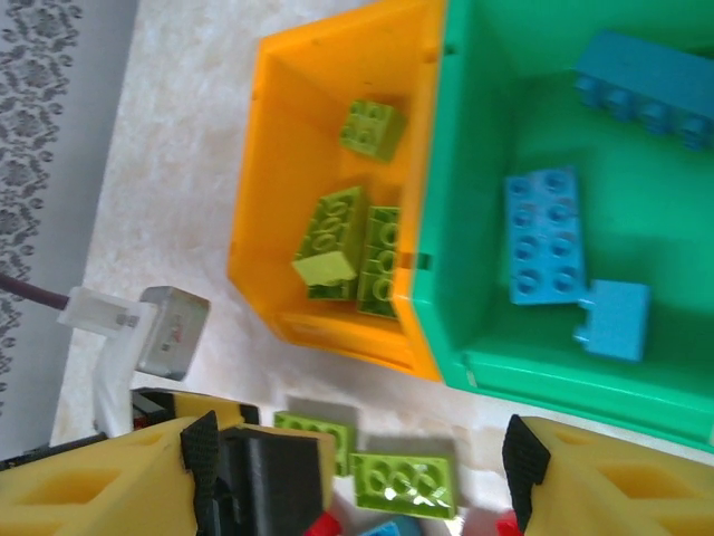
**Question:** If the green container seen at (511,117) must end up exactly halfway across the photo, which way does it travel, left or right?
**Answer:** Left.

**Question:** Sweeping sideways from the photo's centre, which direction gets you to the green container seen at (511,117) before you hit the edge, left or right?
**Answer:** Right.

